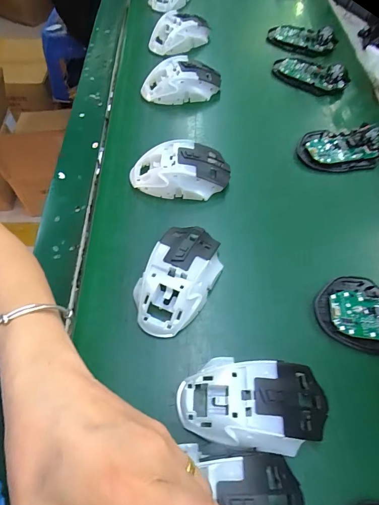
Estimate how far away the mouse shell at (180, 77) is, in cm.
46.9
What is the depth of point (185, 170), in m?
0.359
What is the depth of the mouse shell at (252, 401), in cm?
25.6
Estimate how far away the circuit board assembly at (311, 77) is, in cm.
50.0
